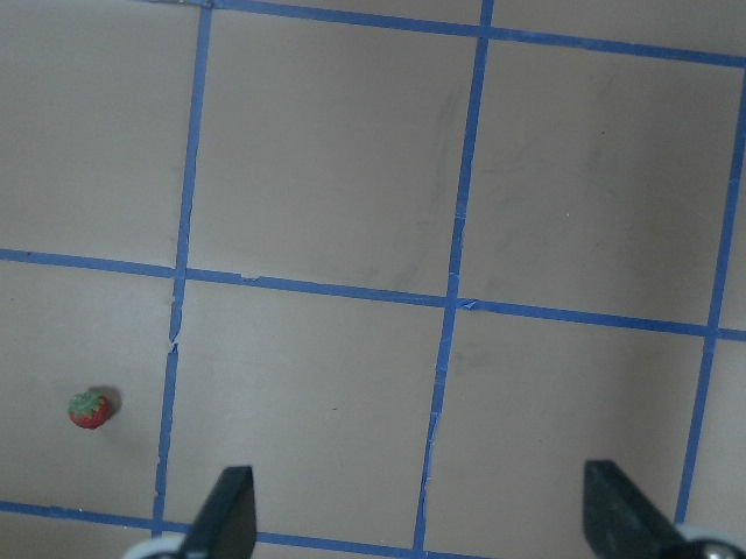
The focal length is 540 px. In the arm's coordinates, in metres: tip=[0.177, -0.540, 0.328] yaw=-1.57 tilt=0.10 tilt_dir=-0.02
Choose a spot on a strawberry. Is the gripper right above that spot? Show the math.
Strawberry: at (89, 408)
Going straight down, the gripper lands at: (392, 342)
Offset right in the picture ~ -0.264 m
Offset up in the picture ~ -0.048 m
Picture right, in the arm's axes = (cos(yaw), sin(yaw)) = (cos(-1.57), sin(-1.57)) = (0.001, -1.000)
Picture up, in the arm's axes = (-sin(yaw), cos(yaw)) = (1.000, 0.001)
Move = offset right * picture right + offset up * picture up = -0.264 * (0.001, -1.000) + (-0.048) * (1.000, 0.001) = (-0.048, 0.264) m
Goal = tip + move = (0.177, -0.540) + (-0.048, 0.264) = (0.129, -0.276) m
Distance to move = sqrt((-0.048)**2 + 0.264**2) = 0.268 m
Lined up (within 0.02 m)? 0.268 >= 0.02, so no
